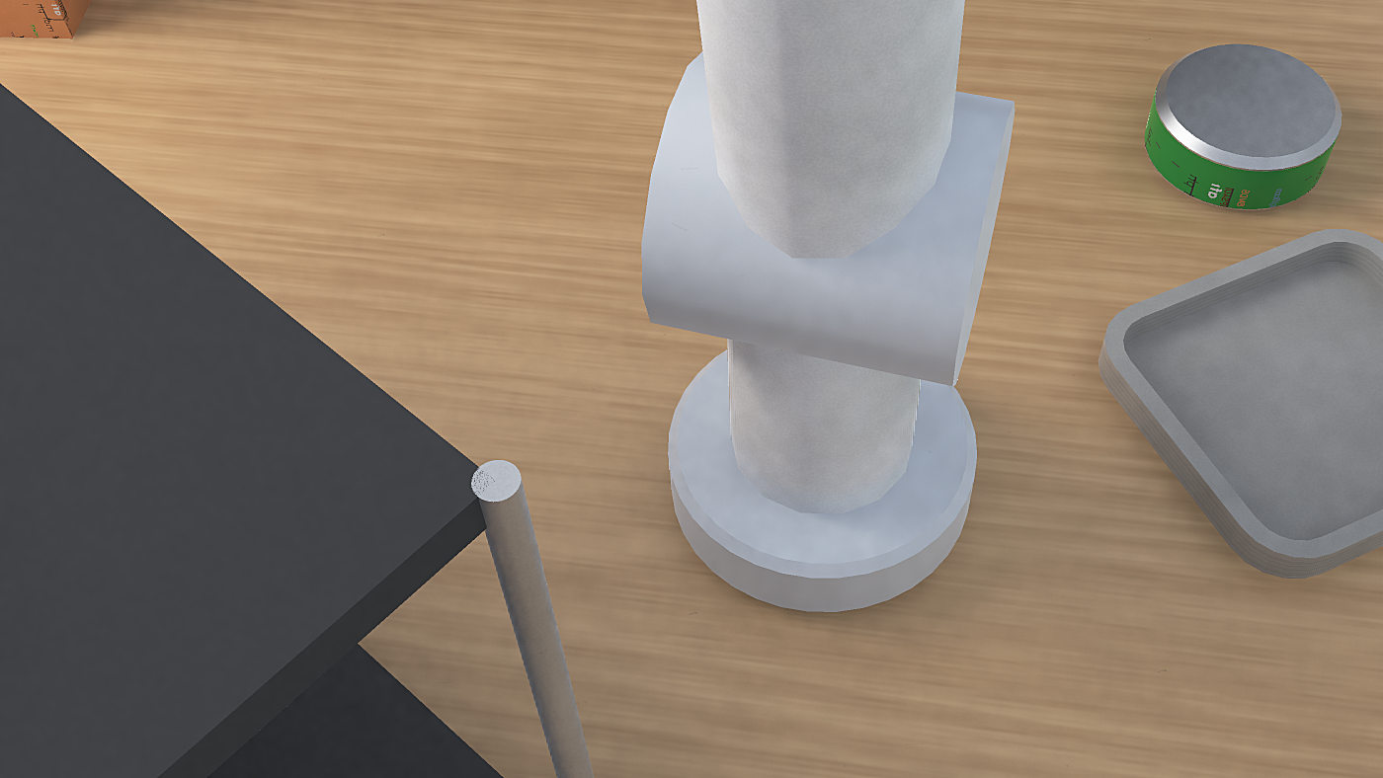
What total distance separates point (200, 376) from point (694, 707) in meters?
0.283

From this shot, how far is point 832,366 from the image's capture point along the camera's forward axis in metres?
0.516

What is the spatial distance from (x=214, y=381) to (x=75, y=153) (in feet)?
0.304

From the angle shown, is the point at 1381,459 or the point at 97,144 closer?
the point at 1381,459

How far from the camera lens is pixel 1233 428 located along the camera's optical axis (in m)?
0.645

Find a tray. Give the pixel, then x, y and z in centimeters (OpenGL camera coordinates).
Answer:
[1267,398], at (24.7, -0.4, -65.3)

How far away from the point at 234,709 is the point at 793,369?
0.851 feet

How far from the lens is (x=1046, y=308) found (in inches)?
27.22

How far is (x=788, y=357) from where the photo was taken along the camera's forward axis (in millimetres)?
517

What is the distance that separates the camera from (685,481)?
0.603 metres

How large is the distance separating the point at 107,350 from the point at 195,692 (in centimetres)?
9.7

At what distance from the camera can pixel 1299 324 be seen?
67.6 centimetres

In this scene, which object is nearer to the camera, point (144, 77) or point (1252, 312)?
point (1252, 312)

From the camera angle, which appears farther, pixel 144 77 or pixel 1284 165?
pixel 144 77

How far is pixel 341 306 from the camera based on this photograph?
710mm

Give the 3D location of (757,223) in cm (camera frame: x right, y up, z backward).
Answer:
(2.0, 5.0, -46.3)

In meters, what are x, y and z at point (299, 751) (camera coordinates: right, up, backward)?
(-0.145, -0.134, -0.565)

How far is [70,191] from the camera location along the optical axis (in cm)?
39.5
